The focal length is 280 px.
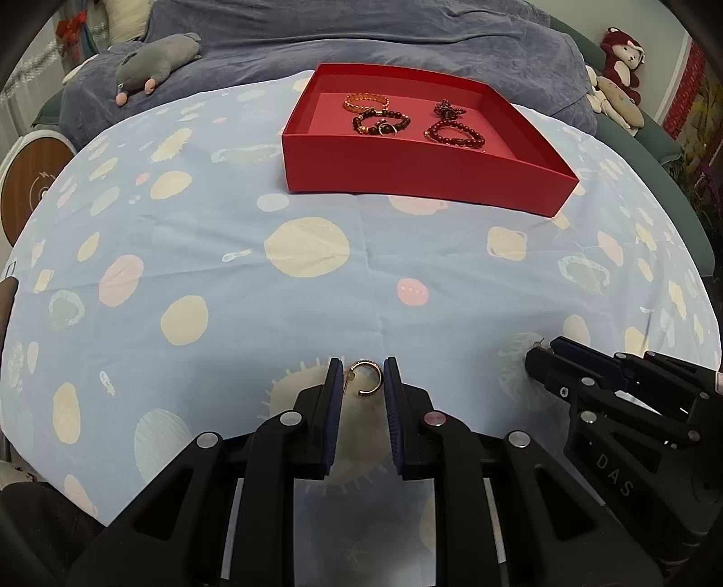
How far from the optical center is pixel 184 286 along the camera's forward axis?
15.2cm

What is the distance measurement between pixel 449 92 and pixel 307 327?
14.89 inches

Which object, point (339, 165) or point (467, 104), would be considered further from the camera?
point (467, 104)

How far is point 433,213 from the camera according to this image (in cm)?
19.5

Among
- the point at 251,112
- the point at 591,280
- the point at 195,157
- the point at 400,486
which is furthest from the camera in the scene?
the point at 251,112

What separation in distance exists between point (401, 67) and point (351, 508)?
0.45 metres

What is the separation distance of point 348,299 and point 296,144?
107mm

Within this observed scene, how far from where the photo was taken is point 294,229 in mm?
179

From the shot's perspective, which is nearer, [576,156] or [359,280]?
[359,280]

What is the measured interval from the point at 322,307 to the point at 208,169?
0.605 ft

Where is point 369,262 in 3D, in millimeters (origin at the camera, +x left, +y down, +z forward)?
(-5, -19, 169)

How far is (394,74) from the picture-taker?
29.0 cm

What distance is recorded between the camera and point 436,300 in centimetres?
16.0

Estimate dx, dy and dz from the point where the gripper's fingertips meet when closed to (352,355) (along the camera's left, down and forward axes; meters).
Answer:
(0.005, -0.003, 0.010)

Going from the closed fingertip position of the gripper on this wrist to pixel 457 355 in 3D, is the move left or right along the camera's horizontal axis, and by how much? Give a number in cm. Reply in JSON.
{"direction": "right", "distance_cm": 5.2}

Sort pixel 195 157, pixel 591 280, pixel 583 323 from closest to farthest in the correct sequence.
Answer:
pixel 583 323 < pixel 591 280 < pixel 195 157

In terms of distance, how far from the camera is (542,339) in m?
0.15

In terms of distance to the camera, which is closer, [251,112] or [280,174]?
[280,174]

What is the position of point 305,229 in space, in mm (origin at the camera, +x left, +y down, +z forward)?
(38, -43, 180)

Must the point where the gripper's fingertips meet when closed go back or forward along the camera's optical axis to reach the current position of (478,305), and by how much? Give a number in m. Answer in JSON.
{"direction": "forward", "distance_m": 0.029}

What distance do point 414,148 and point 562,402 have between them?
0.19 m

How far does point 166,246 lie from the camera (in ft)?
0.55

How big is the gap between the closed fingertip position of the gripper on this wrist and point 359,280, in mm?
53

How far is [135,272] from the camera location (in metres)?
0.15

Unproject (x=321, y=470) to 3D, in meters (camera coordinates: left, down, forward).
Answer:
(0.012, 0.050, 0.066)

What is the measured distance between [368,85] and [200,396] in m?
0.40

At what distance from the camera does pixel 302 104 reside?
0.662 feet
